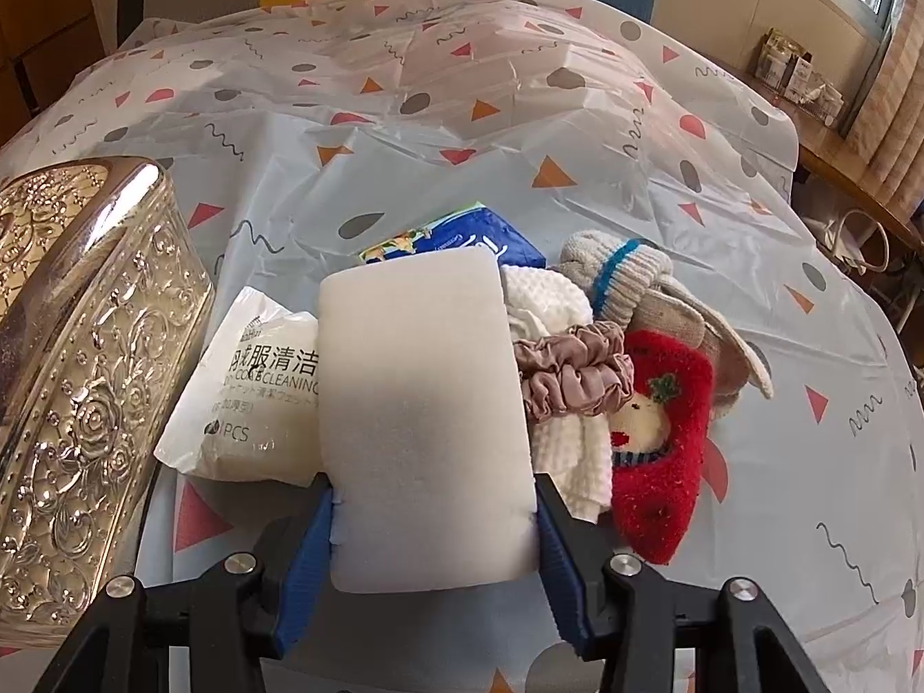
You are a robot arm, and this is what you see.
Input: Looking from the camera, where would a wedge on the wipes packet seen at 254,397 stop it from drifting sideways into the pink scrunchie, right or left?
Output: Right
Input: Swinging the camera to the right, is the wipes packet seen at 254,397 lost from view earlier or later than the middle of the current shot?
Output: Earlier
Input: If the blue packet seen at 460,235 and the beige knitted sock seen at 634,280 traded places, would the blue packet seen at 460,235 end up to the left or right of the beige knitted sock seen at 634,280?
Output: Right
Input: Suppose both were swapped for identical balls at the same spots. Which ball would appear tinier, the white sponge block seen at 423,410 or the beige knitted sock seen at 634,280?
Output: The beige knitted sock
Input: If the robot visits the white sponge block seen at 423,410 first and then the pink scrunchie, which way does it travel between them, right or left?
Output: Right
